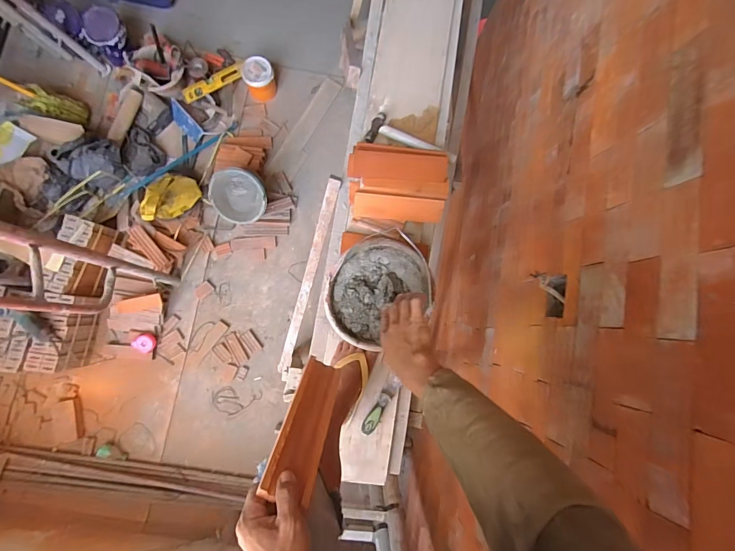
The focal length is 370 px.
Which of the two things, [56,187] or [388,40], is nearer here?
[388,40]

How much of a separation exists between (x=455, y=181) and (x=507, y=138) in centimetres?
24.3

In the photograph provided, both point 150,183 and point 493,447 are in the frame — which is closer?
point 493,447

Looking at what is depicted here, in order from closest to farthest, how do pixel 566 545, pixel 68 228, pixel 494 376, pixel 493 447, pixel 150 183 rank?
pixel 566 545 < pixel 493 447 < pixel 494 376 < pixel 68 228 < pixel 150 183

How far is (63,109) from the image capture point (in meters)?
1.838

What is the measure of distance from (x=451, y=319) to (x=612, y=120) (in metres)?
0.960

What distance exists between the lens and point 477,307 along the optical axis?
126.8cm

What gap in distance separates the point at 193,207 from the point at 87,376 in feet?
3.207

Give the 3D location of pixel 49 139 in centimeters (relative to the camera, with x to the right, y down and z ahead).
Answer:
(-158.4, -67.8, 182.3)

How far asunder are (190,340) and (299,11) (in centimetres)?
196.3

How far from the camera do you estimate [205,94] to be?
1904mm

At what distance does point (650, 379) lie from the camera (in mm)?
544

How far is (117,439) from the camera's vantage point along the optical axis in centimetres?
178.0

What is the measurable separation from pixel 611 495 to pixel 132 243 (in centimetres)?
205.3

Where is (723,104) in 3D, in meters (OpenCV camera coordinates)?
(0.486, -0.234, 0.499)

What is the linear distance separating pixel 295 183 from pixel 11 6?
1.474m

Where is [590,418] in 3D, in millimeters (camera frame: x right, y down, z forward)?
(392, 250, 642)

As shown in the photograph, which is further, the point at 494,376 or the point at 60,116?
the point at 60,116

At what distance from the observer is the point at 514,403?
0.882 meters

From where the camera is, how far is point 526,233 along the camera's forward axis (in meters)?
1.014

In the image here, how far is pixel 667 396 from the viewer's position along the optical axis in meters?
0.512

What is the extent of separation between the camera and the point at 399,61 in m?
1.055

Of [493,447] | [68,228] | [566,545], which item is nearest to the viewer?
[566,545]
